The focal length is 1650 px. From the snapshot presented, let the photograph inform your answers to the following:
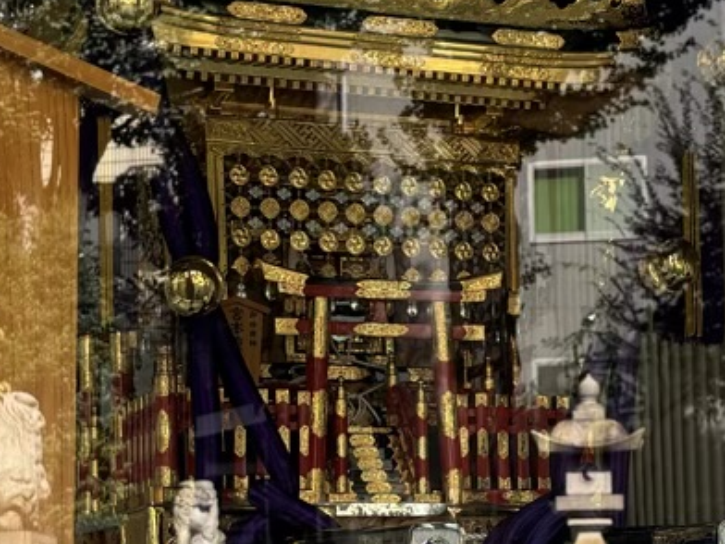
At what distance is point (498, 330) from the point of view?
1.79 metres

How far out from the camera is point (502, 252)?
1793 millimetres

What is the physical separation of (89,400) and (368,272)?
34cm

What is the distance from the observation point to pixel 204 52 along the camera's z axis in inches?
73.7

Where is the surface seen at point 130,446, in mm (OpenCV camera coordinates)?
(-245, 185, 1759)

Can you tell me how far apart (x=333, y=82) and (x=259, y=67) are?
0.30ft

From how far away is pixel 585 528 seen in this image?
1.71 meters

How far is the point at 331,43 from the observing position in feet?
6.04

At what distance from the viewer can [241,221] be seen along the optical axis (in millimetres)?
1847

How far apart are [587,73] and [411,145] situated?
206 mm

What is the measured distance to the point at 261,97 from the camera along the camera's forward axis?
183 centimetres

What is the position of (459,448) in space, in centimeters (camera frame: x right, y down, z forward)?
(10, 19, 178)

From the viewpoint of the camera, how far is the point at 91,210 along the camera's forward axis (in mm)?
1742

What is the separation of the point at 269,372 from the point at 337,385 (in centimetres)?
8

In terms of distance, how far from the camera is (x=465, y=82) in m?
1.84

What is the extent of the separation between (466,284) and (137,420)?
387mm

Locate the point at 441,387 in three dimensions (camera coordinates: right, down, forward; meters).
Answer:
(0.09, 0.13, 1.85)

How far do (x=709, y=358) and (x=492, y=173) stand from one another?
366mm
